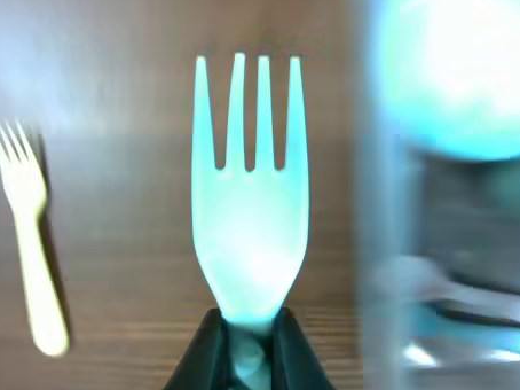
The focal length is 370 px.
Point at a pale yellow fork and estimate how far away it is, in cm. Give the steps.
Location: (31, 235)
Edges: (12, 128), (58, 356)
Size in pixels = sqrt((58 - 12)**2 + (356 - 128)**2) = 233 px
Real size ~ 16.4 cm
Depth = focal length * real size / size in pixels = 370 * 16.4 / 233 = 26.0 cm
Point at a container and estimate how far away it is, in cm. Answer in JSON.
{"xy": [380, 273], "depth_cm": 26.3}
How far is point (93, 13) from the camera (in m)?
0.229
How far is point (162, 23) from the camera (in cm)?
23.1
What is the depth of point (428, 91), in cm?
24.2
